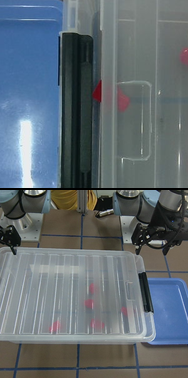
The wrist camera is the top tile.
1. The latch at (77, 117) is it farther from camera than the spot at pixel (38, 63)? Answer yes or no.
no
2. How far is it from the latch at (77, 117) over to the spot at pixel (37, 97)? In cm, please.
18.2
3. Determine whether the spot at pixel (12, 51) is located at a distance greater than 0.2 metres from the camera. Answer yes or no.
yes
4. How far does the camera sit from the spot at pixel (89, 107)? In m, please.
0.310
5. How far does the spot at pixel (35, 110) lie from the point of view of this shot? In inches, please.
18.5
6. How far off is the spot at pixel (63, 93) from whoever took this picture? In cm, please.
30.4
